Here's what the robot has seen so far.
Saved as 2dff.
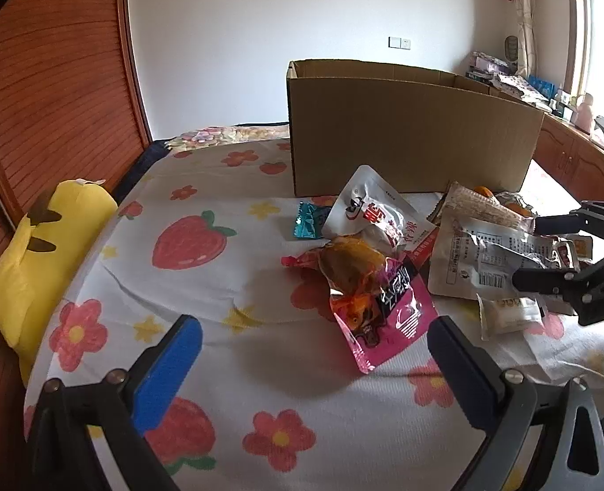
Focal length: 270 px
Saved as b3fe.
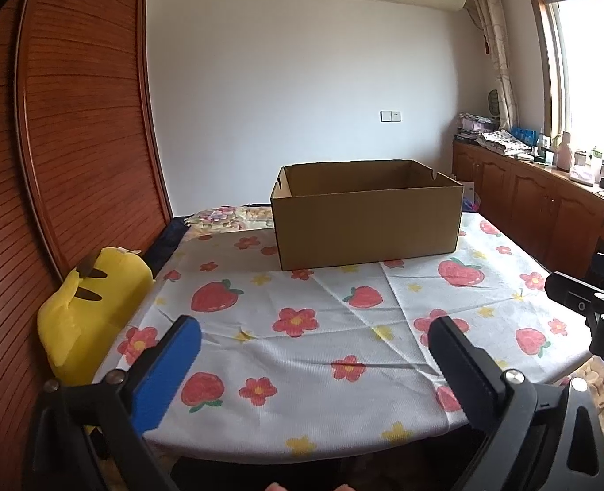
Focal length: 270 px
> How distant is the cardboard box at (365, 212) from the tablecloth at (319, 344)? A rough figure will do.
~20 centimetres
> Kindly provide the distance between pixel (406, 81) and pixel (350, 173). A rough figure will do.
~179 centimetres
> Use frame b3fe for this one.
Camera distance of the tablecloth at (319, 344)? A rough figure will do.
~29 centimetres
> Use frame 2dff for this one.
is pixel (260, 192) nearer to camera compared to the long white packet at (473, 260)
No
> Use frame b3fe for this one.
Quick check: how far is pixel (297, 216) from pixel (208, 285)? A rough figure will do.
~18 centimetres
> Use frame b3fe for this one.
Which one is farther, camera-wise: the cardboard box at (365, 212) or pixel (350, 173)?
Pixel (350, 173)
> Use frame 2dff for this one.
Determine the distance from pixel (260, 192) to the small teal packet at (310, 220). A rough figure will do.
~9 centimetres
